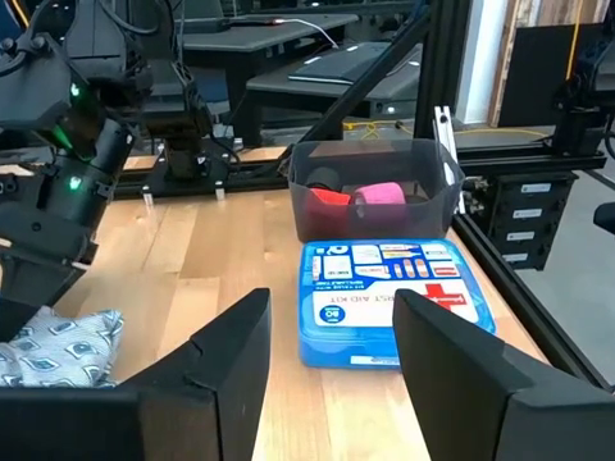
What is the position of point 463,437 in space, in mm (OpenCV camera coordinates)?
(27, 36, 72)

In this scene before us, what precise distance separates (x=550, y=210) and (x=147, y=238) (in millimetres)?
603

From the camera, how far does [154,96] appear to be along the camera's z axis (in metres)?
0.518

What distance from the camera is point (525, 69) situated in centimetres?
272.0

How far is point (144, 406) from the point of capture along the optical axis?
0.118 ft

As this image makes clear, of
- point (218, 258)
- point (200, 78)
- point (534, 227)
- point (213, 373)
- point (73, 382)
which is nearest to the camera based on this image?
point (213, 373)

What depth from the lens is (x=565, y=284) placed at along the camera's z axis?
5.323ft

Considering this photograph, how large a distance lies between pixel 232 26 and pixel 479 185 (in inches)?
33.26

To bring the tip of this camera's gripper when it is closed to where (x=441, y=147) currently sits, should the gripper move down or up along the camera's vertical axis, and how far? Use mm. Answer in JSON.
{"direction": "up", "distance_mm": 126}

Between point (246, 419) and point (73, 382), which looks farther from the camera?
point (73, 382)

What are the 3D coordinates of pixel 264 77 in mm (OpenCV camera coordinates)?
(-98, -348, 941)

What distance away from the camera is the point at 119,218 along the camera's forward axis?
1.836 feet

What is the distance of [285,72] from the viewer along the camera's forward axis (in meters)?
0.960

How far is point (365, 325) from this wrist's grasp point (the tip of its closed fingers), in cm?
23.3

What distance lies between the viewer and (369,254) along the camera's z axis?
404 mm

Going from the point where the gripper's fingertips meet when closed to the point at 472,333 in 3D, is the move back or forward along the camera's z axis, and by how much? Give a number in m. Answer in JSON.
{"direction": "back", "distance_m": 0.030}

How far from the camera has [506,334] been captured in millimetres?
376

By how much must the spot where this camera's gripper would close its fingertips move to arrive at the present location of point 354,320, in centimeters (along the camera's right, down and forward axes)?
(3.2, 5.3, 22.7)

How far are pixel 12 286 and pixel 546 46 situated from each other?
311.3 cm

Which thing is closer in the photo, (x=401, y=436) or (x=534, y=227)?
(x=401, y=436)

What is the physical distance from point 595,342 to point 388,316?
1.392 m

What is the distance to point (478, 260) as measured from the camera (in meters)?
0.478

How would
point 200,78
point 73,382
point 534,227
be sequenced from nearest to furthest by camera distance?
point 73,382, point 534,227, point 200,78

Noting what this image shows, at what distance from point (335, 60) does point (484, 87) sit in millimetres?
2322

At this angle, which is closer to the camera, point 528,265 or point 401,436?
point 401,436

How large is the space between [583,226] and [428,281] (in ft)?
6.562

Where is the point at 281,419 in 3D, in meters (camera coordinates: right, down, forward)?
(-0.020, 0.140, 0.305)
